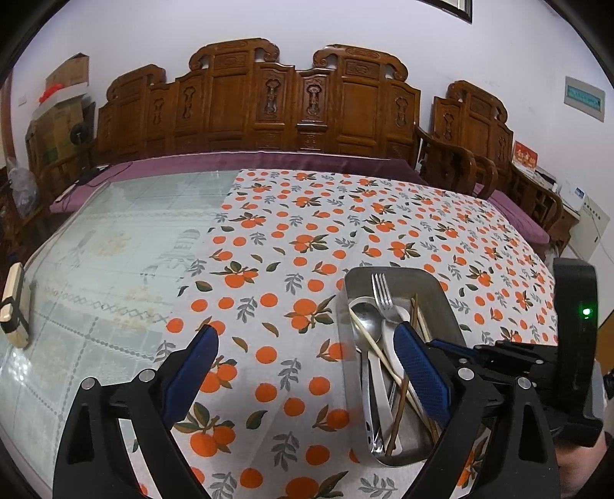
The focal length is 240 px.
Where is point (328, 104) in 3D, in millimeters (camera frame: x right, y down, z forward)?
(114, -814, 1026)

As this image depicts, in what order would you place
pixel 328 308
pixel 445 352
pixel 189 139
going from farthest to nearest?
pixel 189 139
pixel 328 308
pixel 445 352

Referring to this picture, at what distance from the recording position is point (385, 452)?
0.152m

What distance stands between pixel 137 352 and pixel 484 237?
27.19 inches

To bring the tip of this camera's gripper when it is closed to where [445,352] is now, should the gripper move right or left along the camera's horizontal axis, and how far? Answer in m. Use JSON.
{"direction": "right", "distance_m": 0.117}

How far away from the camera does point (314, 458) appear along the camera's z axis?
0.153 meters

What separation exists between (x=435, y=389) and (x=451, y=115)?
5.035 ft

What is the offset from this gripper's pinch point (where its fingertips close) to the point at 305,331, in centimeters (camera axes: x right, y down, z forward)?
(-0.1, 4.3, 12.6)

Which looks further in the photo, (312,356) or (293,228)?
(293,228)

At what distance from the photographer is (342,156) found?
1.091 m

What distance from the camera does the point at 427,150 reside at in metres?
0.967

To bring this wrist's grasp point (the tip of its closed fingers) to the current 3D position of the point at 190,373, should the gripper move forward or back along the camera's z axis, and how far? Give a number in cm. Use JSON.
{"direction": "back", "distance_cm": 5.1}

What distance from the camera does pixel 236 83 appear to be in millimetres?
956

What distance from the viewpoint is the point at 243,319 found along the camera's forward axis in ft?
0.853

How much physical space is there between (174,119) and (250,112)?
0.468 metres

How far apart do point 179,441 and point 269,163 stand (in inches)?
39.58

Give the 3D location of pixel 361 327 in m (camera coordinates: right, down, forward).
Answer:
(0.057, 0.069, 0.235)

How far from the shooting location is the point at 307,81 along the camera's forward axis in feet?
3.176

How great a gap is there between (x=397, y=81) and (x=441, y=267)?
3.871ft

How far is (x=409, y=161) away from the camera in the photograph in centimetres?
114.1

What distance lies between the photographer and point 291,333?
25.2 cm

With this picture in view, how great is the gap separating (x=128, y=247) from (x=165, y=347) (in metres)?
0.245

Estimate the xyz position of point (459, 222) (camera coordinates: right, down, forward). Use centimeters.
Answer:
(37.1, -9.4, 48.3)

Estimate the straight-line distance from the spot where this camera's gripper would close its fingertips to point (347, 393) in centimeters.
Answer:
12.2

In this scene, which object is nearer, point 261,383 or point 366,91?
point 261,383

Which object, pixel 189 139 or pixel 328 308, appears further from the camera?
pixel 189 139

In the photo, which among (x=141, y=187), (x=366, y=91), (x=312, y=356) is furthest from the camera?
(x=366, y=91)
